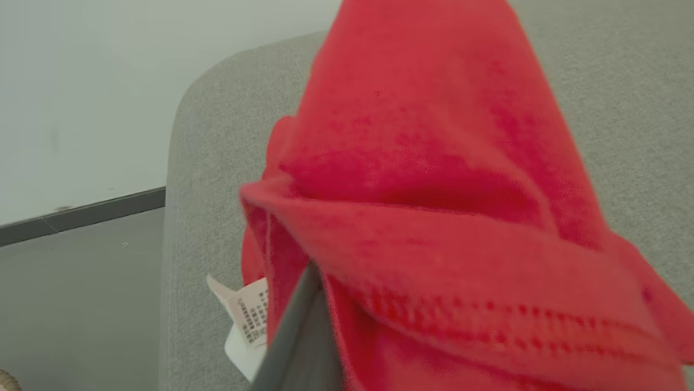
camera distance difference the surface at 106,78 vs the surface at 693,269 = 13 inches.
the surface at 653,248 distance to camera = 7 inches.
the surface at 606,102 observed depth = 9 inches.
the surface at 248,104 z-depth = 10 inches.
